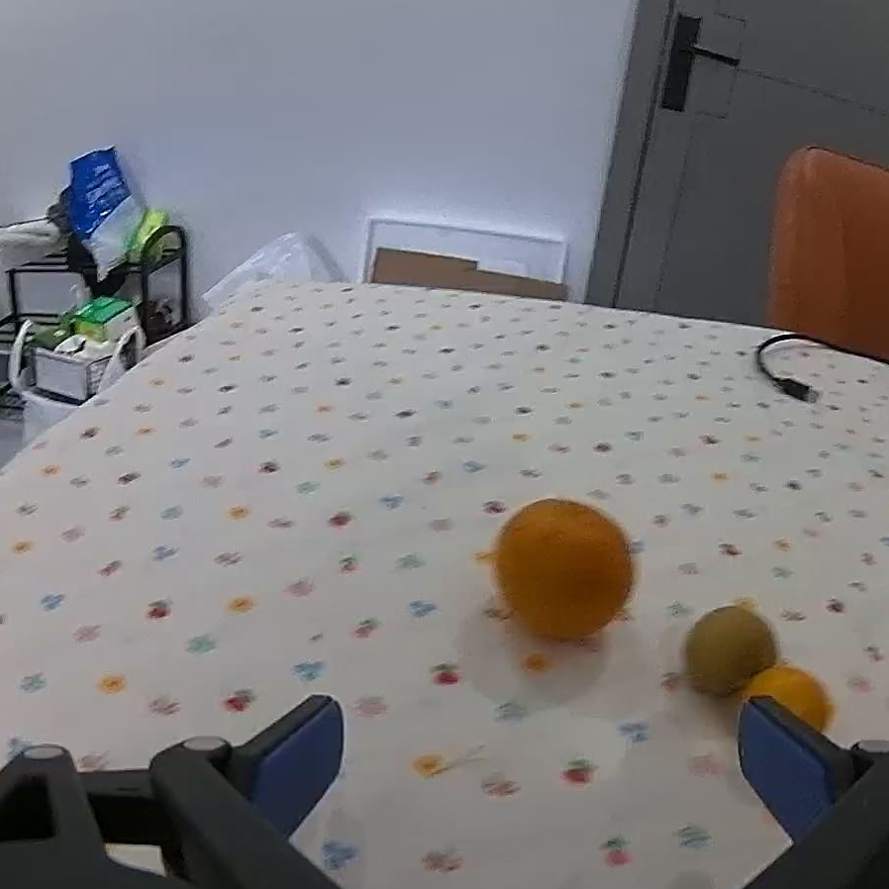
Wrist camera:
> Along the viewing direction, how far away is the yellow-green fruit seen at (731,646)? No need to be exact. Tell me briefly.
Seen from the camera, the yellow-green fruit seen at (731,646) lies at a depth of 8in.
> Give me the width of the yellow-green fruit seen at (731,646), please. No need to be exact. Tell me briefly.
The yellow-green fruit seen at (731,646) measures 1in across.
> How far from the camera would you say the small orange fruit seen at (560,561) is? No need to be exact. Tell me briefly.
Looking through the camera, the small orange fruit seen at (560,561) is about 8in away.
